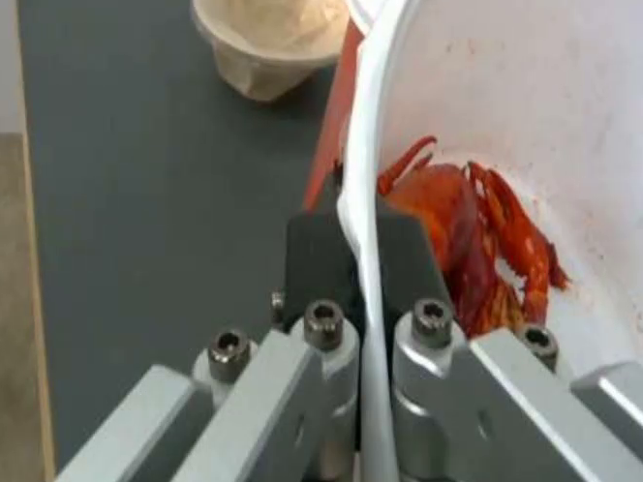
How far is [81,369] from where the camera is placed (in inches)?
10.86

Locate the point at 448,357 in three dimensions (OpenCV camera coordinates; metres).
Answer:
(0.023, 0.016, 0.088)

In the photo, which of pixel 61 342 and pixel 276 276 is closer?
pixel 61 342

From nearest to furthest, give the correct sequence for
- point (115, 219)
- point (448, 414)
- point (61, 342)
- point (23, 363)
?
point (448, 414) → point (61, 342) → point (115, 219) → point (23, 363)

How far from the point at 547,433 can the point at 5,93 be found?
144.5 centimetres

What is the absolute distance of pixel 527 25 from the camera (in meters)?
0.173

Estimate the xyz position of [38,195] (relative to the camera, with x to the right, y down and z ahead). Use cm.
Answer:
(-20.2, -2.4, 32.4)

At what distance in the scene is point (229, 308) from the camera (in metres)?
0.329

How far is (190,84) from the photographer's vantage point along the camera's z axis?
43.5 centimetres

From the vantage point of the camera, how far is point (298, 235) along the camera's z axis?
115 mm

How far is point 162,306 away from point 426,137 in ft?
0.676

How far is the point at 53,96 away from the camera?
37.4 cm

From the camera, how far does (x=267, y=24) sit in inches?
19.54

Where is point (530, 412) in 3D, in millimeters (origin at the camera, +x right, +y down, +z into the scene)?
(29, 18, 68)

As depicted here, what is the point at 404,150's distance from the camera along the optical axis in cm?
18.1

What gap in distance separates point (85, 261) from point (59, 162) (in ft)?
0.246

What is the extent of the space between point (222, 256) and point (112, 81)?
169 millimetres

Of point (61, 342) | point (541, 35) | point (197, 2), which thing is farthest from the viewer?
point (197, 2)

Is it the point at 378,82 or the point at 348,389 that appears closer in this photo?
the point at 348,389

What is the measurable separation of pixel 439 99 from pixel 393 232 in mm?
81

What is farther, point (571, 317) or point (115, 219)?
point (115, 219)

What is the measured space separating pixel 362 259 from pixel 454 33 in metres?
0.092

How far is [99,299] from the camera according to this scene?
0.301m
